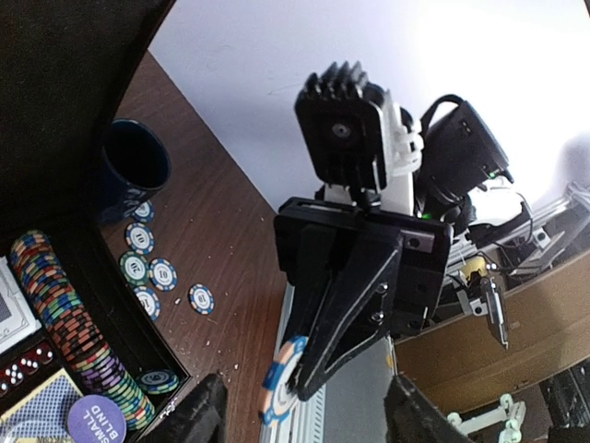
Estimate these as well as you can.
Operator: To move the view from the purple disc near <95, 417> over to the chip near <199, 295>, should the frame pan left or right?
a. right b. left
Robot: a. right
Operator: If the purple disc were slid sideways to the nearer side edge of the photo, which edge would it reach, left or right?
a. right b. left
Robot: b. left
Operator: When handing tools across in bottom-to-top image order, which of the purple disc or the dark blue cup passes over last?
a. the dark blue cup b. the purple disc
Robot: a. the dark blue cup
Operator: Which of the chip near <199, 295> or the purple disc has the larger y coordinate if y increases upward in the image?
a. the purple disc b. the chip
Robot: b. the chip
